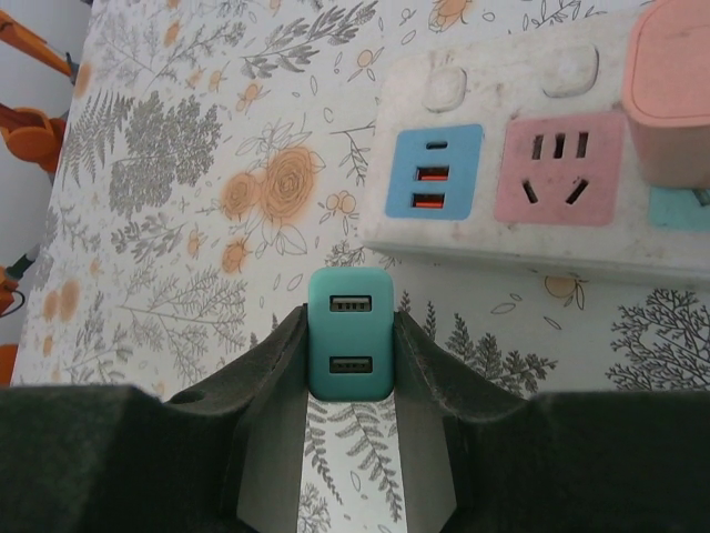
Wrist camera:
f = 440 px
| point (253, 234) distance to camera | 26 cm |
| viewer distance to the socket located at (533, 189) | 13 cm |
| the pink plug located at (671, 89) camera range | 8 cm |
| camera distance difference point (208, 356) vs point (377, 287) | 13 cm |
| point (324, 184) distance from viewpoint | 23 cm |
